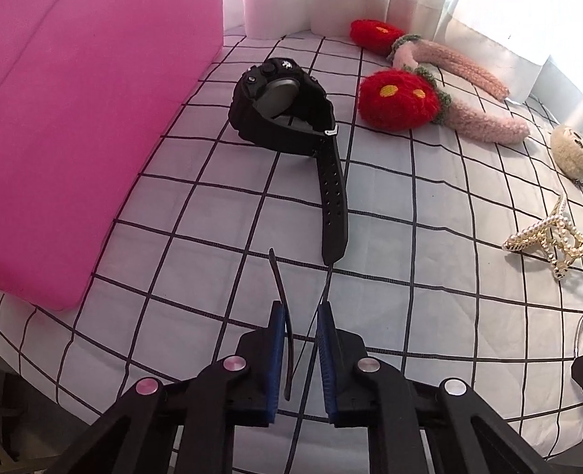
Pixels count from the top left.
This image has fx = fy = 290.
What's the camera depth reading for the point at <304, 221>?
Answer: approximately 16.2 centimetres
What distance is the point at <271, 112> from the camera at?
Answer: approximately 18.5 centimetres
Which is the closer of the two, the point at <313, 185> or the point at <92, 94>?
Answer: the point at <92, 94>
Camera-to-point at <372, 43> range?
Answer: approximately 24.2 centimetres
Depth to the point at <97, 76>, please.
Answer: approximately 10.0 centimetres
